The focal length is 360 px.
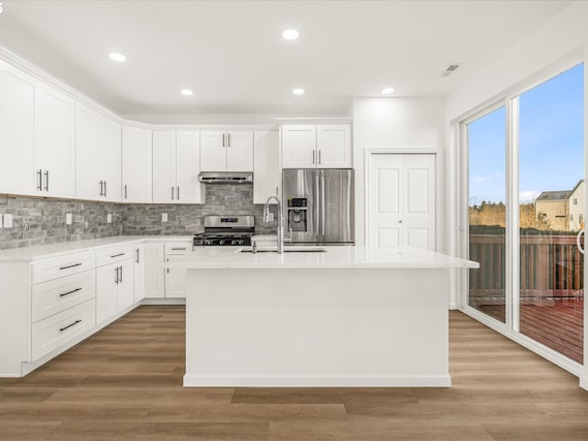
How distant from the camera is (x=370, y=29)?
9.73ft

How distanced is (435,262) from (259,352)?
4.27 ft

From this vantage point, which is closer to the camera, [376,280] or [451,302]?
[376,280]

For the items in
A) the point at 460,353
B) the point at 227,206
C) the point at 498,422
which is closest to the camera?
the point at 498,422

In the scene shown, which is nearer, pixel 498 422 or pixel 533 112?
pixel 498 422

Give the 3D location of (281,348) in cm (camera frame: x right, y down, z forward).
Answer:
(-9, 88, 245)

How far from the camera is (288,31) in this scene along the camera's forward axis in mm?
2965

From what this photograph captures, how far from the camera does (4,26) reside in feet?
9.22

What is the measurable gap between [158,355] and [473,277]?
3.57 metres

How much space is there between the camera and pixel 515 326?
3.46m

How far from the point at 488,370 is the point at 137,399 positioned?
2.54 metres

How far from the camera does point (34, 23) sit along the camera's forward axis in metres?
2.78

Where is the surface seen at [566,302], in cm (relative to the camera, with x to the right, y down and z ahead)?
(219, 65, 292)

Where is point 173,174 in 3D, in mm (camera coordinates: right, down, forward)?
(-1696, -651, 4971)

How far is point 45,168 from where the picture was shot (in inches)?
123

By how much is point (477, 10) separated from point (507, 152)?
1.39 meters

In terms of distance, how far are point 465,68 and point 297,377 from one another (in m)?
3.46

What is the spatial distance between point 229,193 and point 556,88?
3.93 meters

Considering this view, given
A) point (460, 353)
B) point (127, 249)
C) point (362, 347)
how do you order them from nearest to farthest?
point (362, 347) < point (460, 353) < point (127, 249)

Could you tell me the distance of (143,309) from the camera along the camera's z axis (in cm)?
458

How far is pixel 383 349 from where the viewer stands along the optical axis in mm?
2468

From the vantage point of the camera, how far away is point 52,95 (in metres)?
3.21

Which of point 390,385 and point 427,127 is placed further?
point 427,127
